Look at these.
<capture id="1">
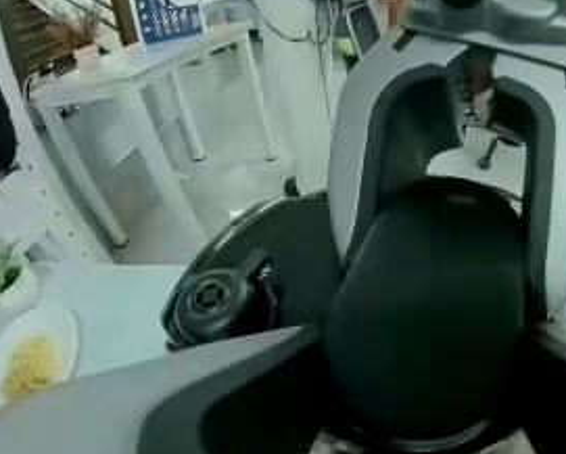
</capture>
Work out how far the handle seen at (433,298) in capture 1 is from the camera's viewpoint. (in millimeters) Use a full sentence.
The distance between the camera and the handle seen at (433,298) in capture 1 comes out to 95 millimetres.

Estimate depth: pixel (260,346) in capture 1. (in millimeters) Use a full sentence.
The distance between the lens and pixel (260,346) in capture 1 is 105 millimetres.

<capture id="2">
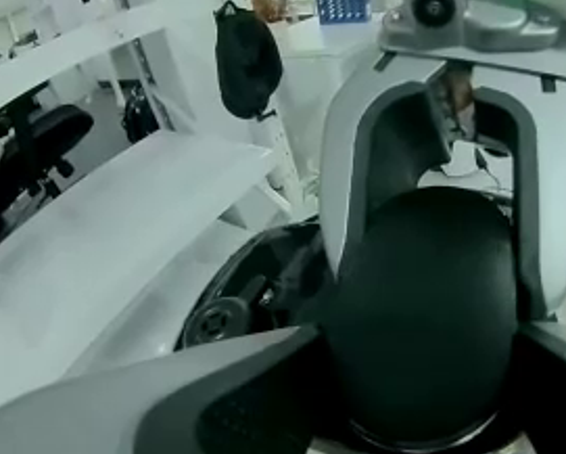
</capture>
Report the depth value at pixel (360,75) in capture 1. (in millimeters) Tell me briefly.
Pixel (360,75) in capture 1 sits 122 millimetres from the camera.

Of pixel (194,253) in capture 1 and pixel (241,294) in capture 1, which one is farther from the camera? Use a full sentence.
Comparing pixel (241,294) in capture 1 with pixel (194,253) in capture 1, the object at greater depth is pixel (194,253) in capture 1.

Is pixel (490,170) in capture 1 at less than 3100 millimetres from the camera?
yes

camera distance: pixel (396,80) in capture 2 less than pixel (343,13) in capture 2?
yes

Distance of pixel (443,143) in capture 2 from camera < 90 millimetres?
no

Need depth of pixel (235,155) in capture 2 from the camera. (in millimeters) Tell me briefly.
The depth of pixel (235,155) in capture 2 is 910 millimetres.

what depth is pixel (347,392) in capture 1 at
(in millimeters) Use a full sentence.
Judging by eye, pixel (347,392) in capture 1 is 96 millimetres from the camera.

